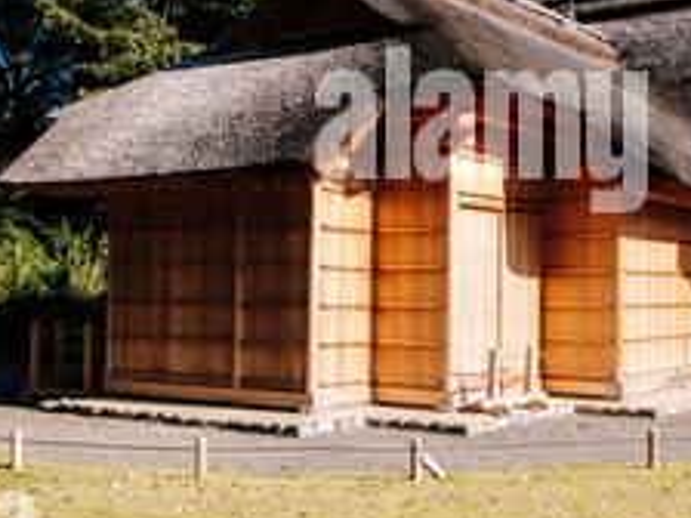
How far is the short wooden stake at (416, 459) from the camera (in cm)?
999.6
